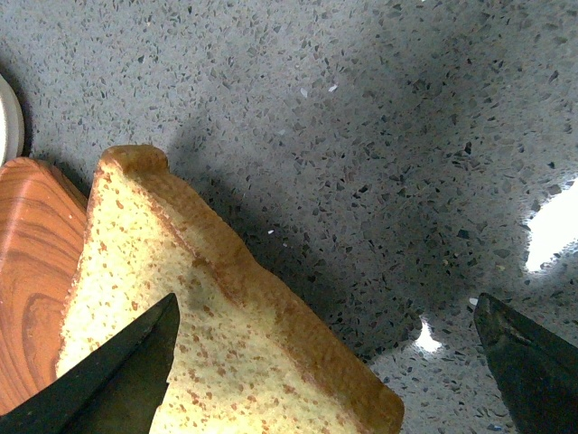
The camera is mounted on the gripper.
**Question:** For the spot at pixel 103,316 and the spot at pixel 105,144, whose distance to the camera is larger?
(A) the spot at pixel 103,316
(B) the spot at pixel 105,144
**Answer:** B

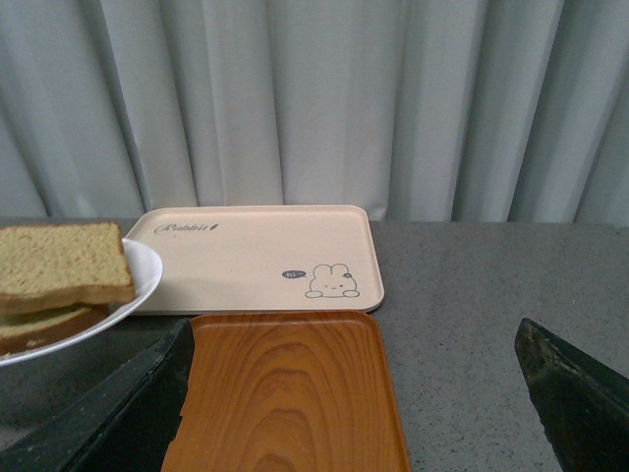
**Question:** For the spot at pixel 393,445 and the spot at pixel 144,132, whose distance to the camera is larger?
(A) the spot at pixel 144,132
(B) the spot at pixel 393,445
**Answer:** A

